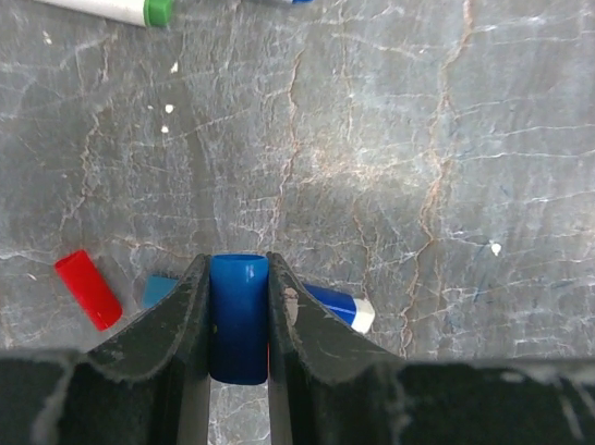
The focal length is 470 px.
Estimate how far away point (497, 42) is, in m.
0.155
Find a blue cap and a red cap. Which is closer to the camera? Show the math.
Blue cap: pixel (239, 317), depth ≈ 11.6 cm
Red cap: pixel (88, 287), depth ≈ 17.4 cm
Depths: 11.6 < 17.4
Answer: blue cap
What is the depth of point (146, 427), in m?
0.051
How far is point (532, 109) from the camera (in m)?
0.162
